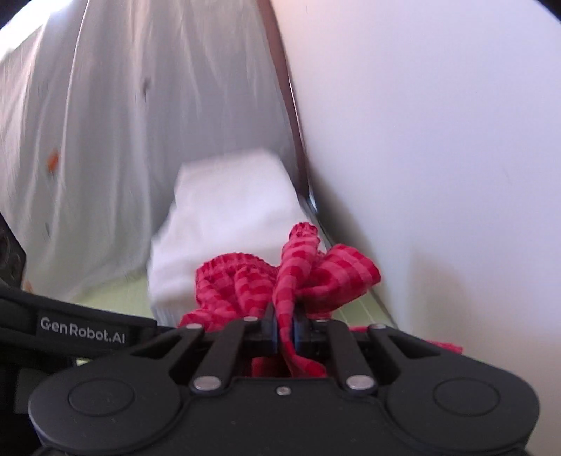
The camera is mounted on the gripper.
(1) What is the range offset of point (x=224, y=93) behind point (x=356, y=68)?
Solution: About 20 cm
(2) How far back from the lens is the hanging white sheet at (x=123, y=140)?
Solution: About 45 cm
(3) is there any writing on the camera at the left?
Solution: yes, there is
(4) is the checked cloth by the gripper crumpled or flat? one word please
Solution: crumpled
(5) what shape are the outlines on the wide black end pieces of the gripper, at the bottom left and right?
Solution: oval
